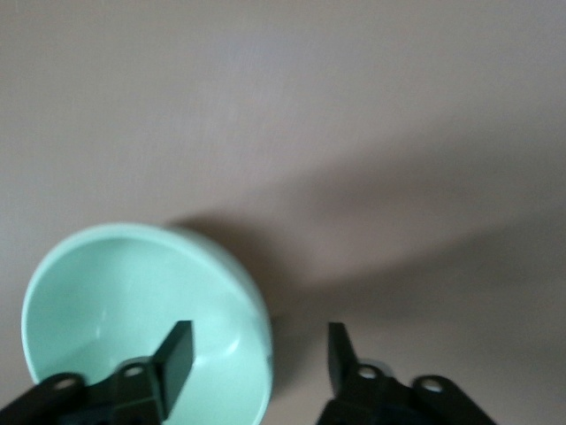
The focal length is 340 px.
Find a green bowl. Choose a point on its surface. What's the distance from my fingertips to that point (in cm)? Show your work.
Where the fingertips would meet: at (262, 338), depth ~ 16.4 cm
Green bowl: at (109, 292), depth ~ 21.1 cm
Ahead = object depth - fingertip depth = 21.1 - 16.4 = 4.7 cm
Right of the fingertips ~ -9.9 cm
Down from the fingertips ~ -1.1 cm
Total distance = sqrt(ahead**2 + right**2 + down**2) = sqrt(4.7**2 + (-9.9)**2 + (-1.1)**2) = 11.0 cm
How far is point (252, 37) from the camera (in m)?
0.19
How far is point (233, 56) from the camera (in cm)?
19.1
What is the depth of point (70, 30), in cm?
20.5
